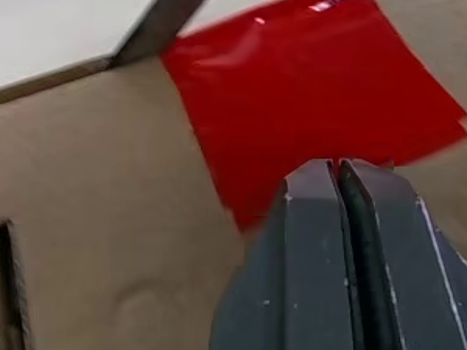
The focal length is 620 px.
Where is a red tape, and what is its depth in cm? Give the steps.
Position in the image: (305, 78)
Opposite edges: (198, 141), (409, 53)
Size in pixels = √((409 − 198)² + (141 − 53)²) = 229 px
True size ≈ 4.5 cm
Depth = focal length × true size / size in pixels = 620 × 4.5 / 229 = 12.2 cm
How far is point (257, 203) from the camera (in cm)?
10.4
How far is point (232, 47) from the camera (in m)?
0.127
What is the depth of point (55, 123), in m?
0.120
